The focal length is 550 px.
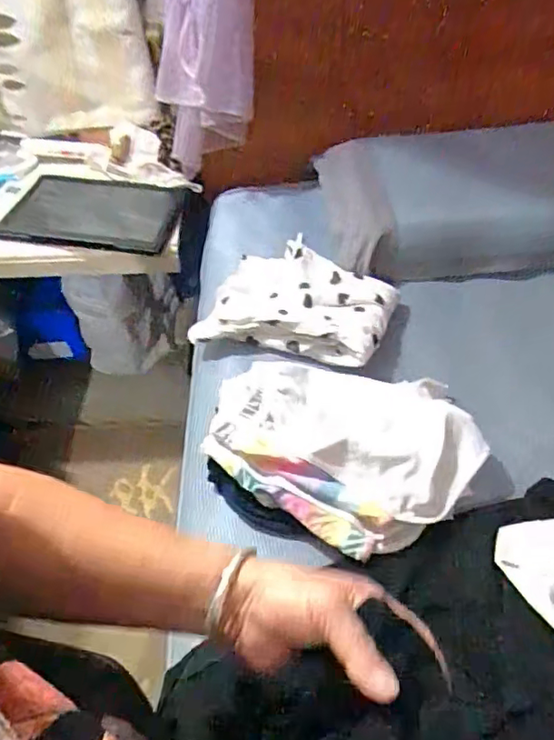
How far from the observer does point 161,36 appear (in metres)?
1.108

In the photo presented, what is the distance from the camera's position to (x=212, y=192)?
1.344 metres

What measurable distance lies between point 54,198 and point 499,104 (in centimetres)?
98.3

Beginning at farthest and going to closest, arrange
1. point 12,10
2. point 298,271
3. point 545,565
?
1. point 12,10
2. point 298,271
3. point 545,565

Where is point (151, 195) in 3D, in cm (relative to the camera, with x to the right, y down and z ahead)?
(-27.5, -38.0, 120.1)

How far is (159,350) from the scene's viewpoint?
1.505m

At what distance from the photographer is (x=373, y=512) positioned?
2.165 ft

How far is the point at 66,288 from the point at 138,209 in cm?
25.6

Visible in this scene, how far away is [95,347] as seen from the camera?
4.443 feet

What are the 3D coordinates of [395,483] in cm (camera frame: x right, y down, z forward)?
(14.9, 14.2, 69.0)

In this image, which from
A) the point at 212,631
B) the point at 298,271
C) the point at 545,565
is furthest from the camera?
the point at 298,271

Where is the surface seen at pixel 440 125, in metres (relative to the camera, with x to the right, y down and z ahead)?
(0.332, -0.494, 1.115)

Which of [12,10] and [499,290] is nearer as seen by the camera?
[499,290]

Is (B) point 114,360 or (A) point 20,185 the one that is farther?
(B) point 114,360

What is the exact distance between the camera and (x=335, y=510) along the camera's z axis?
0.668m

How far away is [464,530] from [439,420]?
0.459 feet

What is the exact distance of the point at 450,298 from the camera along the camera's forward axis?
96.9 centimetres

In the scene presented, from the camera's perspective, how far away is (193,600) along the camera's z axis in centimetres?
32.9

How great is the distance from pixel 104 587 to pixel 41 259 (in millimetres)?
924

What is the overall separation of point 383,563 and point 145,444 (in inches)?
38.17

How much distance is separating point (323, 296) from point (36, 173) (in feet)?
2.559

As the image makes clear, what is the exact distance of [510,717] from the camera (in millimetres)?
542

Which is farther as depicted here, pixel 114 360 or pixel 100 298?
pixel 114 360
